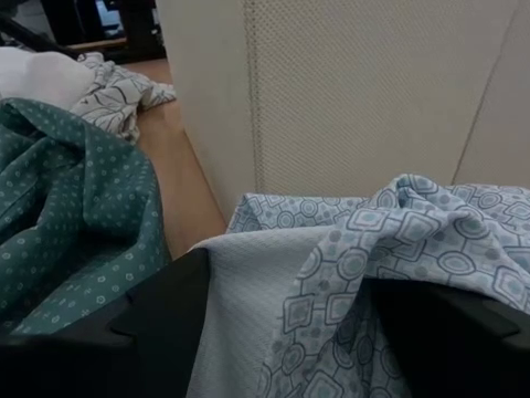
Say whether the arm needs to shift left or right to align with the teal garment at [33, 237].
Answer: left
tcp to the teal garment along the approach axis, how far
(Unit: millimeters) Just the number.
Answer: 72
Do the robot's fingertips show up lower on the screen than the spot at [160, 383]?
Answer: no
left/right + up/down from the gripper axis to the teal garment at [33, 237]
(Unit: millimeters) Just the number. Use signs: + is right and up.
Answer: [-129, -28]
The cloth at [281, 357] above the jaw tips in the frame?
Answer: no
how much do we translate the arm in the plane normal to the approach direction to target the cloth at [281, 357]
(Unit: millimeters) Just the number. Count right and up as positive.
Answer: [-5, -7]
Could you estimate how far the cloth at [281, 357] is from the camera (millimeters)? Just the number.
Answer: 81
